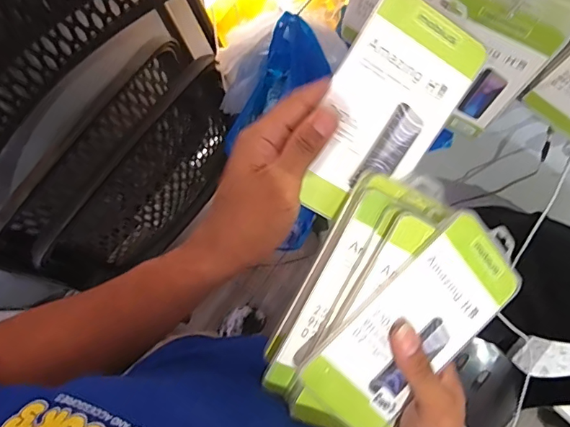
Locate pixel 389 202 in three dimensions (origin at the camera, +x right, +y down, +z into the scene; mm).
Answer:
(74, -8, 332)

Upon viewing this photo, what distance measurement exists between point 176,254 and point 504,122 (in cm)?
64.5

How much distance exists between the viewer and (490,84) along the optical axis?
0.411m

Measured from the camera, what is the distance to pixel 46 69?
63.6cm

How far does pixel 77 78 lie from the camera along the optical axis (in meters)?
0.796

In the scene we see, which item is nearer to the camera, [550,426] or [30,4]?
[30,4]

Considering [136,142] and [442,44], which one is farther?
[136,142]

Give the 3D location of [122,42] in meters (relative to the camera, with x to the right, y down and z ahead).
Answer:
(-0.281, -0.298, 0.811)

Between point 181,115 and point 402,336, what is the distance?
24.74 inches

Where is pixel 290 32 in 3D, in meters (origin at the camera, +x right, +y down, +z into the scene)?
(0.007, -0.221, 0.563)

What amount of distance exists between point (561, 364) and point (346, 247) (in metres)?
0.954

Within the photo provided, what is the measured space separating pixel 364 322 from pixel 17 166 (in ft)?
2.309

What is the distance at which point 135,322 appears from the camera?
346 mm

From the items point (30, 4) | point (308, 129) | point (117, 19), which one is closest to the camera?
point (308, 129)

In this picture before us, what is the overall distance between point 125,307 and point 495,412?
90.0cm

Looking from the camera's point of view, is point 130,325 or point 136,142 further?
point 136,142

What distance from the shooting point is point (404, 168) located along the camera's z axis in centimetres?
35.1

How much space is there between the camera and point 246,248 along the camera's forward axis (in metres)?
0.318

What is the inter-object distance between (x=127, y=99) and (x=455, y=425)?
0.685m

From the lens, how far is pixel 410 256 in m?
0.323

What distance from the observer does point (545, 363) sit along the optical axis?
104.7cm

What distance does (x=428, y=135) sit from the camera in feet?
1.125

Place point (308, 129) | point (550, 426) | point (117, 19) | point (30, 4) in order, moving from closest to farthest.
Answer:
point (308, 129) < point (30, 4) < point (117, 19) < point (550, 426)
